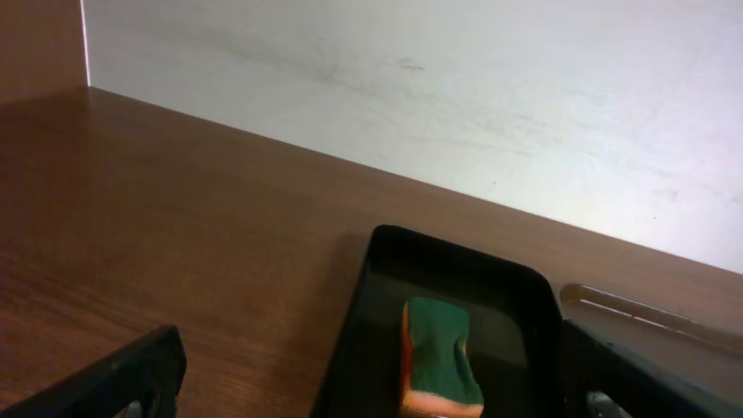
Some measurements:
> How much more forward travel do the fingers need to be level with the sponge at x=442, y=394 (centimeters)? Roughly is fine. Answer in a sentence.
Measured along the approach axis, the fingertips are short of the sponge at x=442, y=394 by 10 cm.
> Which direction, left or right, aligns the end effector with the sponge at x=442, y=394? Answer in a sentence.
The sponge at x=442, y=394 is positioned to the gripper's right.
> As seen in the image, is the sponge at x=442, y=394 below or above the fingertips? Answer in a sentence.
In the image, the sponge at x=442, y=394 is below the fingertips.
